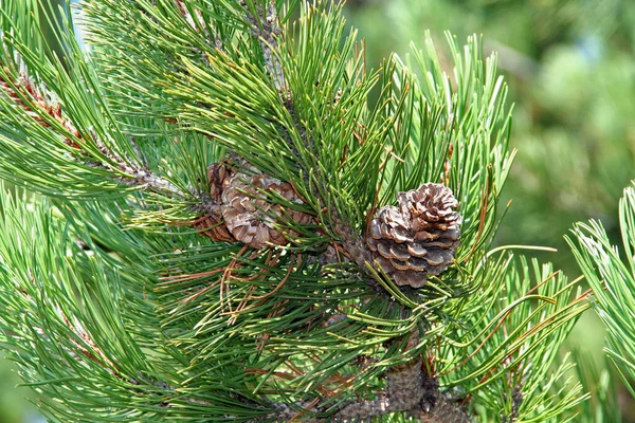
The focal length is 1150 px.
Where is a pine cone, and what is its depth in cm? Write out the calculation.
Pixel: (416, 235)
Edges: (389, 275), (447, 187)
Apparent size = sqrt((447 - 389)**2 + (275 - 187)**2) = 105 px
Actual size ~ 6.4 cm
Distance from the camera = focal length * actual size / apparent size = 1150 * 6.4 / 105 = 70.1 cm
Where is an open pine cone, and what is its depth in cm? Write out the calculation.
Pixel: (248, 205)
Edges: (210, 186), (296, 233)
Apparent size = sqrt((296 - 210)**2 + (233 - 186)**2) = 98 px
Actual size ~ 6.1 cm
Distance from the camera = focal length * actual size / apparent size = 1150 * 6.1 / 98 = 71.6 cm
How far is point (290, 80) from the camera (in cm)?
66.6
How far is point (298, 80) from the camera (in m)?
0.666
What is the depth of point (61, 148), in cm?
72.9
